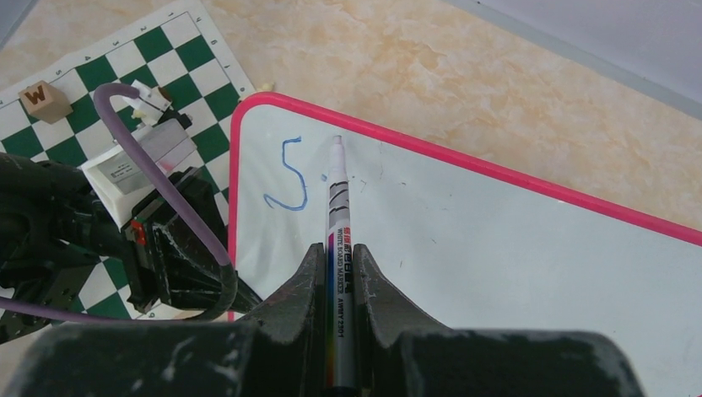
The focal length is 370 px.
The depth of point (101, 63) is 0.439 metres.
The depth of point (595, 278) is 0.216 metres.
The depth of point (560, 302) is 0.233 metres.
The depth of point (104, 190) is 0.219 metres.
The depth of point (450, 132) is 0.430 metres.
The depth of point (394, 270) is 0.250 metres.
